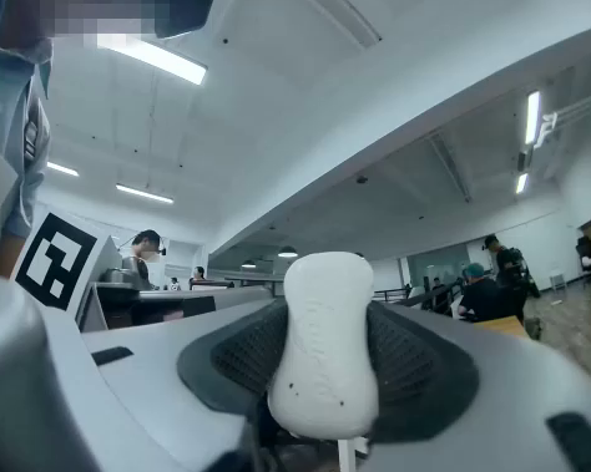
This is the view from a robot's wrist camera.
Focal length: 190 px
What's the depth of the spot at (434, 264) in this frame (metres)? Its depth is about 5.76 m.
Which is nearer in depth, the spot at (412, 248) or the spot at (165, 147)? The nearer one is the spot at (165, 147).
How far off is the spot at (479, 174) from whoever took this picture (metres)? It's 3.21 m away.
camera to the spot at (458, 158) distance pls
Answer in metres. Estimated at 2.83 m.
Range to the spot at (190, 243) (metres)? It's roughly 4.76 m from the lens.
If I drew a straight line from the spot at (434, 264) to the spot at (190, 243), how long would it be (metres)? They're about 7.86 m apart.
